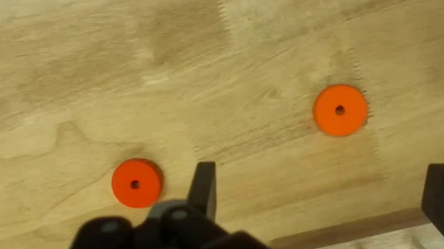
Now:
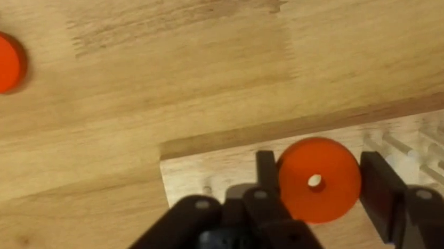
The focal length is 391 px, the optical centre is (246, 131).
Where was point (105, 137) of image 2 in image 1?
hidden
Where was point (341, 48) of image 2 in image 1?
[425, 149]
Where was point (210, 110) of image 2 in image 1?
[311, 210]
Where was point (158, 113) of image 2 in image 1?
[267, 215]
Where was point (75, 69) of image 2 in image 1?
hidden
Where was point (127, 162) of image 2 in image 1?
out of view
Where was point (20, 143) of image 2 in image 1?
hidden
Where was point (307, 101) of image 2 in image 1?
[398, 197]
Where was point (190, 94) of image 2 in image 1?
[293, 198]
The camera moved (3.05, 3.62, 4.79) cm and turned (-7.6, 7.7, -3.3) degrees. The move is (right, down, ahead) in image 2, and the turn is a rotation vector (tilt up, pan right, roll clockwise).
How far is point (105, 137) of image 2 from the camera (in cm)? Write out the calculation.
In image 1: hidden, so can't triangulate
Estimated depth ≈ 25.7 cm
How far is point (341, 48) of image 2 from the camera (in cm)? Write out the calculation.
In image 1: (425, 149)
Lens distortion: small
Without the rotation = (425, 149) rotated by (7.6, -7.7, 3.3) degrees = (365, 106)
Parallax in y = 106 - 48 = 58 px
Pixels from centre = 106 - 131 = -25 px
Depth = (focal length · move down - pixels from centre · move ahead) / parallax = (391 · 3.62 - (-25) · 4.79) / 58 = (1415.42 - (-119.75)) / 58 = 1535.17 / 58 = 26.5 cm
